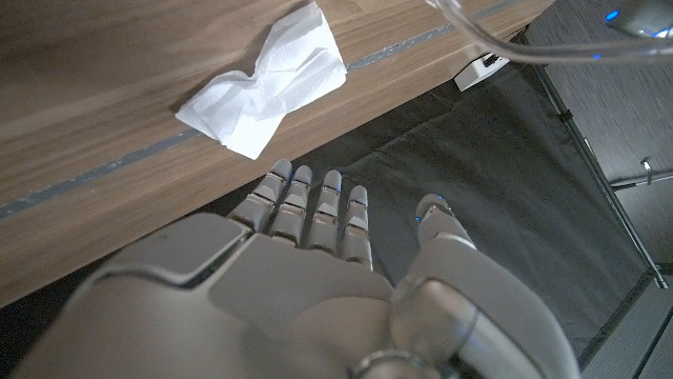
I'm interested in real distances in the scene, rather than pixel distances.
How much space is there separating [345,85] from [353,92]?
4.3 cm

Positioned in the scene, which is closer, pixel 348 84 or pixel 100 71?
pixel 100 71

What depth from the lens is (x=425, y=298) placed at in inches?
2.03

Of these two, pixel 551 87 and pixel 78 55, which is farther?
pixel 551 87

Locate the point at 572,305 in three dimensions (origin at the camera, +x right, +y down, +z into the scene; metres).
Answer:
(0.633, 0.272, 0.638)

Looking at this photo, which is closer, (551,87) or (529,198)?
(529,198)

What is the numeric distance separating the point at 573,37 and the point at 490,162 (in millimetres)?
1278

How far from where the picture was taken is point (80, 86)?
138 millimetres

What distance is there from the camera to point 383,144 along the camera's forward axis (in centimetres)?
58.7

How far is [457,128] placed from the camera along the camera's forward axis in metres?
0.65

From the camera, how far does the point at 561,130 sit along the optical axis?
73.1 cm

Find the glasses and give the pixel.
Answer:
(505, 46)

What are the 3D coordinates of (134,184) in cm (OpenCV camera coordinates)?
(-22.8, -1.3, 25.8)

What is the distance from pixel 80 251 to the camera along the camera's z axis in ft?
1.09

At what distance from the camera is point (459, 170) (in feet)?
2.06

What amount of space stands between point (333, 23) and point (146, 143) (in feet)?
0.64

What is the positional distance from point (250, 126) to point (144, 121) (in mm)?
83

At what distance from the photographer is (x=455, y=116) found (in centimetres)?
65.8
